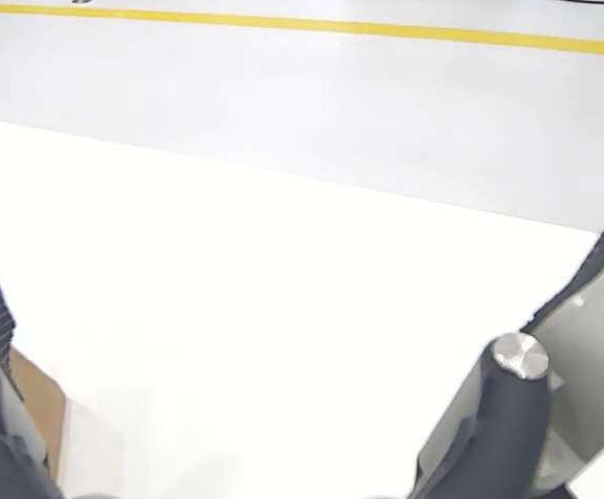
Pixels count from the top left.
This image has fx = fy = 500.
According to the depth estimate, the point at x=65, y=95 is one hundred sixty-eight centimetres from the camera.
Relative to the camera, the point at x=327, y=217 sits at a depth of forty-four centimetres.
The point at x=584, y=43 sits one hundred sixty-nine centimetres from the camera.
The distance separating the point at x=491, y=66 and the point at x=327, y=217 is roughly one hundred forty-six centimetres.
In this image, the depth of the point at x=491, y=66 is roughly one hundred sixty-four centimetres.
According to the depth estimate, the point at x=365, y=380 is thirty-four centimetres from the camera.
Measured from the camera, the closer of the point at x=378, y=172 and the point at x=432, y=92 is the point at x=378, y=172.
